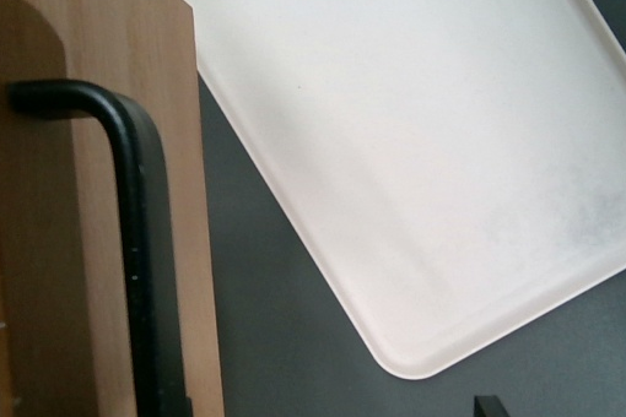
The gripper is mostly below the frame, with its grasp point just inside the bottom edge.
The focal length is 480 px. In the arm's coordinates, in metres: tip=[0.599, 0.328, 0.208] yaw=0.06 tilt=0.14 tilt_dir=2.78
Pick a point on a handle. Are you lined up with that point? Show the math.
Handle: at (146, 254)
Spot straight below the gripper: (385, 289)
Gap right in the image ≈ -0.034 m
Gap up in the image ≈ 0.054 m
Image right, in the arm's axes = (cos(yaw), sin(yaw)) = (cos(0.06), sin(0.06)) = (0.998, 0.060)
Image up, in the arm's axes = (-sin(yaw), cos(yaw)) = (-0.060, 0.998)
Move = gap right · image right + gap up · image up = -0.034 · (0.998, 0.060) + 0.054 · (-0.060, 0.998) = (-0.037, 0.052) m
New position = tip + move = (0.599, 0.328) + (-0.037, 0.052) = (0.562, 0.380) m
Length of the move = √((-0.037)² + 0.052²) = 0.064 m
Lined up (within 0.02 m)? 0.064 ≥ 0.02, so no
